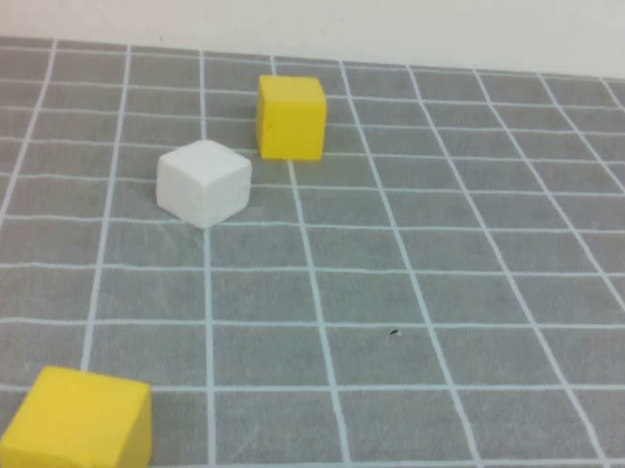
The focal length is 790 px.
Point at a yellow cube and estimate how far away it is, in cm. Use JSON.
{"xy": [73, 451], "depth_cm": 22.5}
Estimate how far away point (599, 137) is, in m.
0.503
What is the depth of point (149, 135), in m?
0.442
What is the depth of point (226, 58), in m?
0.535
